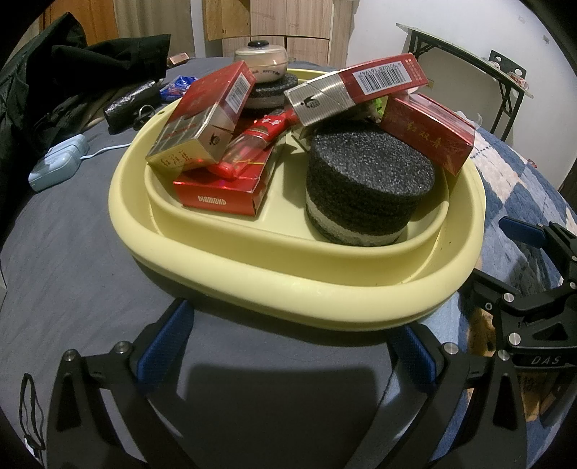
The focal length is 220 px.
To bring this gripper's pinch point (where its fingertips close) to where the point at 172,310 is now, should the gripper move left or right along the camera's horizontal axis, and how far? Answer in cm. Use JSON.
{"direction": "left", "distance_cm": 5.3}

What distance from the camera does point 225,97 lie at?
109 millimetres

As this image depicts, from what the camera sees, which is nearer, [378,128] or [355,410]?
[355,410]

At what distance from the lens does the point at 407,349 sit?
0.264ft

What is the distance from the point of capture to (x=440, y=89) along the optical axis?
4.192 feet

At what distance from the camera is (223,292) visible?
69 mm

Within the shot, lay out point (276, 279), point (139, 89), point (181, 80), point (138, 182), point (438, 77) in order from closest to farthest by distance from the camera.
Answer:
point (276, 279) < point (138, 182) < point (139, 89) < point (181, 80) < point (438, 77)

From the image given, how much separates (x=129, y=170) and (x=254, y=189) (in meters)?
0.08

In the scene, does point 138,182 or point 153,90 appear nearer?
point 138,182

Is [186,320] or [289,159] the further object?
[289,159]

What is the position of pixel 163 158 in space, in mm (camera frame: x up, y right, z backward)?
(50, -76, -114)

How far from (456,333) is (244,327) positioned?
4.64 inches

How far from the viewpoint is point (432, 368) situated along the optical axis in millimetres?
60

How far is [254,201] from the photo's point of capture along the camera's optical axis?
0.12m

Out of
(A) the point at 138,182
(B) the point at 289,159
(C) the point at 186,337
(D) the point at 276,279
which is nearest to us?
(D) the point at 276,279

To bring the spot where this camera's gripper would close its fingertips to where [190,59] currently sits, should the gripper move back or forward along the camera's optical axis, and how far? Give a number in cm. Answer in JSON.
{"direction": "forward", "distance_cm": 33.0}

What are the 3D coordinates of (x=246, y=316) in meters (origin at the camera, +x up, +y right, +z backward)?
(-0.038, -0.020, -0.102)

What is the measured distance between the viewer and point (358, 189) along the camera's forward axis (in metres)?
0.09

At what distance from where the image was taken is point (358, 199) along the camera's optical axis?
90 mm

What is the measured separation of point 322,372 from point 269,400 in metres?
0.03

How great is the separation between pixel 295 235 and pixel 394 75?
0.353 ft

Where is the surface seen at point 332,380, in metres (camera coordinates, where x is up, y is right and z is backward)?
(-0.064, 0.021, -0.085)

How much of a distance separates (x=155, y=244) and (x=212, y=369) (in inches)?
2.45

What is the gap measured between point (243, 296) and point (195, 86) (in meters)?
0.16

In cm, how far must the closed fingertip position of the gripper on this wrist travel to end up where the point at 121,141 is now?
26.3

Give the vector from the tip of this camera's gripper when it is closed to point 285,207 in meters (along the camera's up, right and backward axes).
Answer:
(0.055, -0.001, -0.008)
